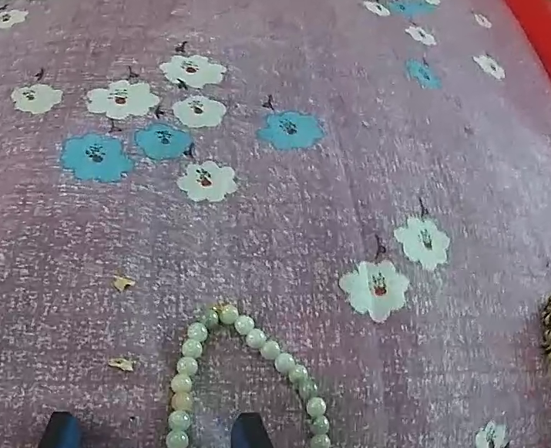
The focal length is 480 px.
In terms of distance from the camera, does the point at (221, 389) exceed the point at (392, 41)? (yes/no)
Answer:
no
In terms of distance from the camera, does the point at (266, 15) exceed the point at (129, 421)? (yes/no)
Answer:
yes
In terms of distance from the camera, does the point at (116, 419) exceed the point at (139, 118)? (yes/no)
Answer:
no
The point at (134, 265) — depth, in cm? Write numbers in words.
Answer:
fourteen centimetres
